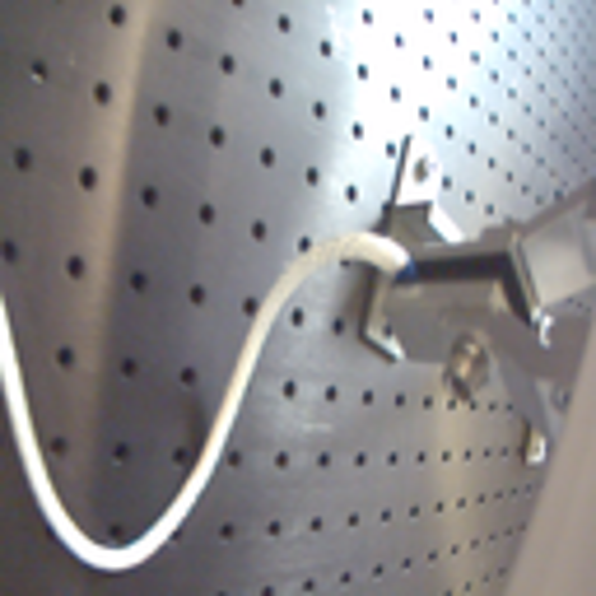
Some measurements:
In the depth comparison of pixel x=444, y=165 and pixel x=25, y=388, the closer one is pixel x=25, y=388.
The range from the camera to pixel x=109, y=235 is 167 millimetres.
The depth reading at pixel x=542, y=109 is 360 millimetres.
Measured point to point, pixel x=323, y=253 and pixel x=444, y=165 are 155 millimetres apart.
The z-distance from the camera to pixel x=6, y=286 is 145 millimetres.
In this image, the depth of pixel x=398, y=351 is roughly 251 millimetres.
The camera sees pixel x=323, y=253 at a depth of 154 millimetres.
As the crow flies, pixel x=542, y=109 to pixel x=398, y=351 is 230 millimetres.
